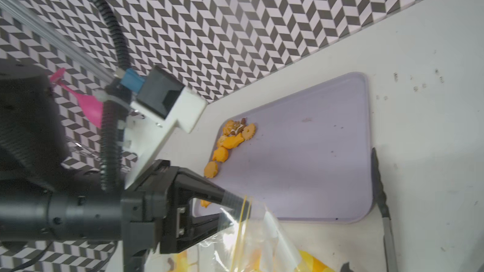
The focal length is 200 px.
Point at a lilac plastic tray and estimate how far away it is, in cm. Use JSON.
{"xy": [301, 166], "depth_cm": 34.9}
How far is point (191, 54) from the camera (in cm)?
60.8
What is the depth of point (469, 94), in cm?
26.2
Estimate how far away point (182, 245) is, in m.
0.196
